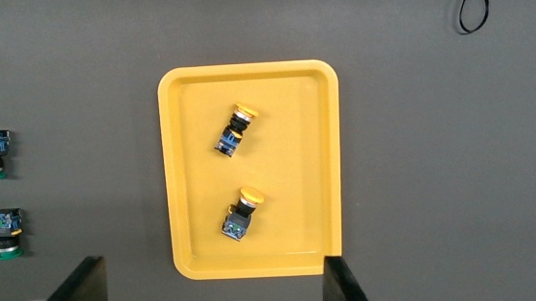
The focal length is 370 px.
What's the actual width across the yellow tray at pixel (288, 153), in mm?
I'd put it at 264 millimeters.
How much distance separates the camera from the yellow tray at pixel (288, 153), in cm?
It's roughly 58.3 centimeters from the lens.
